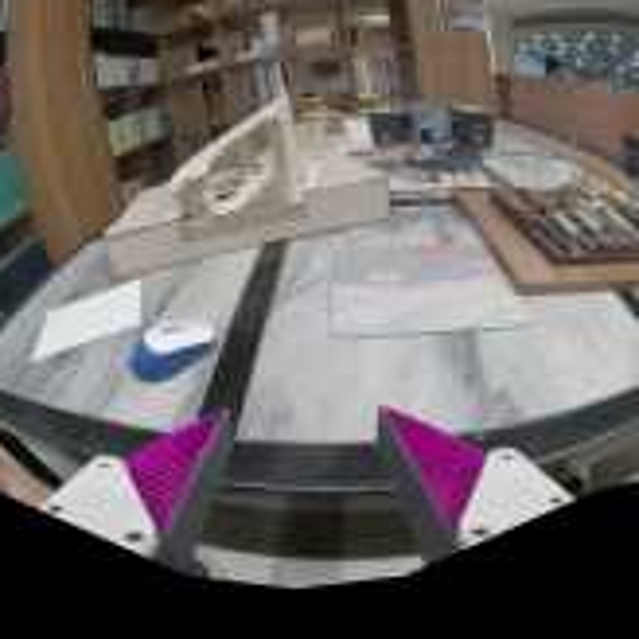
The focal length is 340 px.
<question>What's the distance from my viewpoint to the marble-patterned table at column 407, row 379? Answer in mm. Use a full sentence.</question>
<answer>Seen from the camera, the marble-patterned table at column 407, row 379 lies at a depth of 331 millimeters.</answer>
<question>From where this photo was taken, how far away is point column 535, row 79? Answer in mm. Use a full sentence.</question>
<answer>Point column 535, row 79 appears at a camera distance of 4412 millimeters.</answer>
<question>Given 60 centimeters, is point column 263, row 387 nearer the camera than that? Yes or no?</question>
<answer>Yes</answer>
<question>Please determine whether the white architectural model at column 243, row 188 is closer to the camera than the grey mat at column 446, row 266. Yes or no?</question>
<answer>No</answer>
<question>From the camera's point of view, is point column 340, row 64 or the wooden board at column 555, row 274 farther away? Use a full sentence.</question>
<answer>Comparing how far the wooden board at column 555, row 274 and point column 340, row 64 are from the camera, the farther is point column 340, row 64.</answer>
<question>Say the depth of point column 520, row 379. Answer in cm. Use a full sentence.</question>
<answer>Point column 520, row 379 sits 30.4 centimeters from the camera.</answer>
